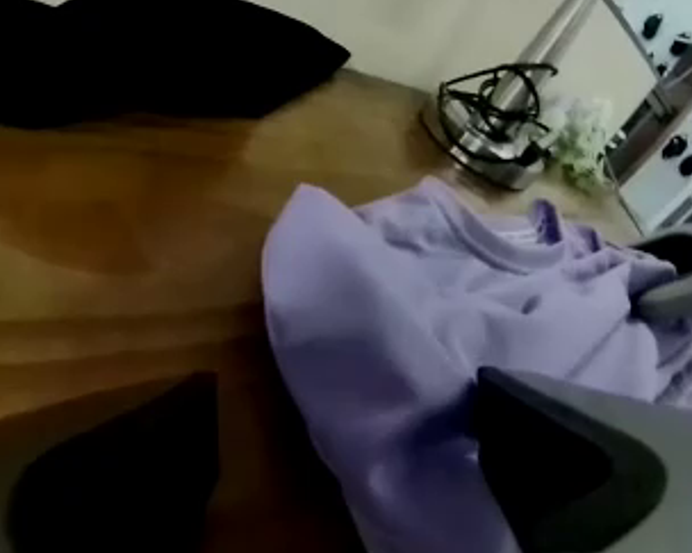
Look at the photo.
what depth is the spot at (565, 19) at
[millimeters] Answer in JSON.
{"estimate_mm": 230}
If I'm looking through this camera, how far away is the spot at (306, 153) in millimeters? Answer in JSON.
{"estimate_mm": 211}
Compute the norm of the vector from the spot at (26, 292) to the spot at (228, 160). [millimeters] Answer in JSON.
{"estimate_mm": 119}
